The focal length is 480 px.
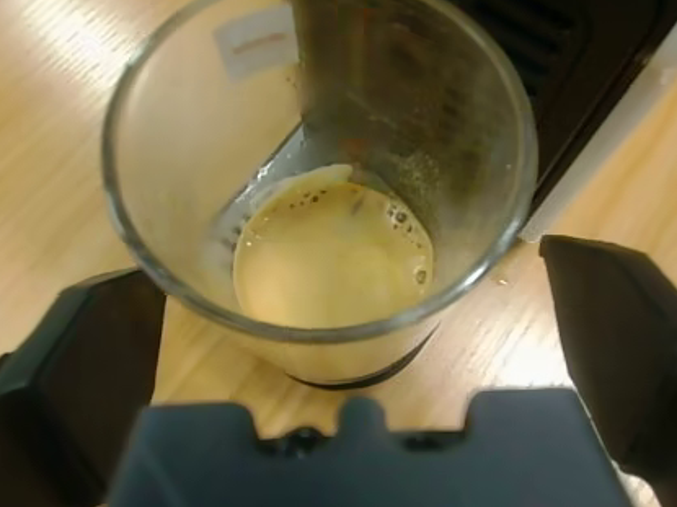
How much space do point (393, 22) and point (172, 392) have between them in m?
0.139

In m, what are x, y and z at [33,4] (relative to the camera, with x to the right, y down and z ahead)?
(-0.146, -0.119, 0.246)

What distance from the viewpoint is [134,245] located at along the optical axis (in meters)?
0.075

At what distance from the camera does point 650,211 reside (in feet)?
0.648

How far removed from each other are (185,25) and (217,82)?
0.015 meters

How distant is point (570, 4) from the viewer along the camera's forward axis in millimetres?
88

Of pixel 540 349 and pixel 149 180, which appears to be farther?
pixel 540 349

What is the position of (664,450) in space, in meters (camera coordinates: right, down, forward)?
(0.054, 0.033, 0.076)

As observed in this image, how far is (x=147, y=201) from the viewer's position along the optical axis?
0.292 ft

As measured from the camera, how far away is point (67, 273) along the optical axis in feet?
0.625

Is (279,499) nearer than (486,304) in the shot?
Yes

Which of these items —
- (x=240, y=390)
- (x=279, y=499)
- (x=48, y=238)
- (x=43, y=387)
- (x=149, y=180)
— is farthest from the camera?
(x=48, y=238)

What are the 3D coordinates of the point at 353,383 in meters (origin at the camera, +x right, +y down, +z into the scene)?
(0.005, 0.046, 0.168)

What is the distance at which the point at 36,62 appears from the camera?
0.760 ft

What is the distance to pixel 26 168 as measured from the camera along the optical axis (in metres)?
0.210

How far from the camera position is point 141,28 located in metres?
0.239

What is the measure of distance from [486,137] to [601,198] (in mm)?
131

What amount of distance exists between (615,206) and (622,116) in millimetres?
97

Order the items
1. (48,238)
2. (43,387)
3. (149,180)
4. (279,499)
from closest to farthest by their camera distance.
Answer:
1. (279,499)
2. (43,387)
3. (149,180)
4. (48,238)

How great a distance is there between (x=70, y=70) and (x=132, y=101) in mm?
175

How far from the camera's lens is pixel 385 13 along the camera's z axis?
10.1 centimetres

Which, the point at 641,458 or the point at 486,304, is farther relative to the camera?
the point at 486,304

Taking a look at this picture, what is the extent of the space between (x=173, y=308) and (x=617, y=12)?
0.161 meters
